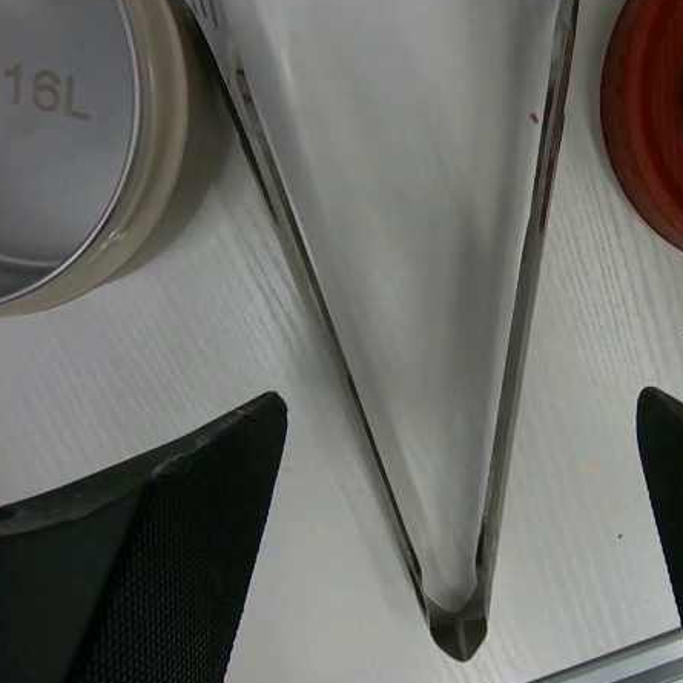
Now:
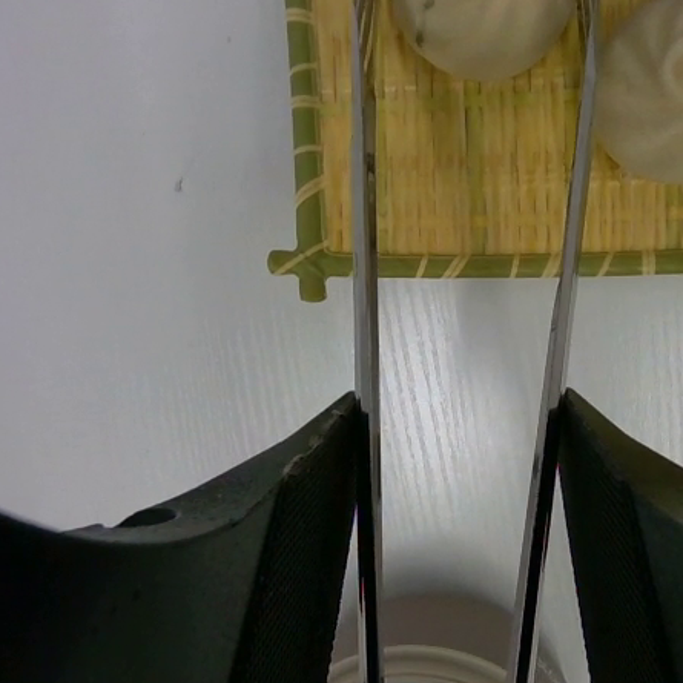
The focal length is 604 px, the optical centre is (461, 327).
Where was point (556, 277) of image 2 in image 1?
out of view
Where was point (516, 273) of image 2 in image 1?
out of view
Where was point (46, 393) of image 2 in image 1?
out of view
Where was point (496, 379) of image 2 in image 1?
out of view
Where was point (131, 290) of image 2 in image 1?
out of view
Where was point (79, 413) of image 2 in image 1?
out of view
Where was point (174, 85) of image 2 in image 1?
out of view
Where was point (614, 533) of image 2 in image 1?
on the gripper
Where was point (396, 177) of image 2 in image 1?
out of view
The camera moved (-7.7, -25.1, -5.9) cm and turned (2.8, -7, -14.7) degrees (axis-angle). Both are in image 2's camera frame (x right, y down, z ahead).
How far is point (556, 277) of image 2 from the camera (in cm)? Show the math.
Same point in image 1: out of view, so can't triangulate
Estimated depth ~ 22.4 cm
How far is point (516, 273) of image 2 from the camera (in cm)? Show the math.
Same point in image 1: out of view, so can't triangulate
Estimated depth ~ 21.5 cm
